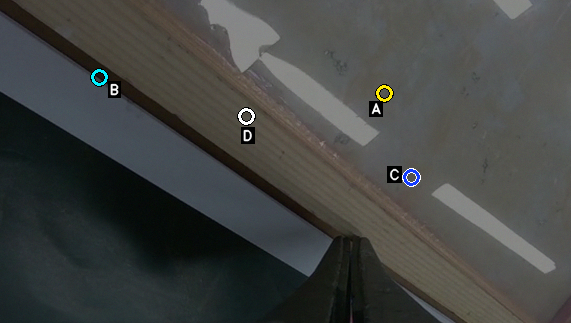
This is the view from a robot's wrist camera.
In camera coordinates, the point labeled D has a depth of 5 inches.
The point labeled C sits 7 inches from the camera.
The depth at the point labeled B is 5 inches.
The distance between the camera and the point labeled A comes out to 6 inches.
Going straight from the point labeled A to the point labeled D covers 2 inches.
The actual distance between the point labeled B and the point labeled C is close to 4 inches.
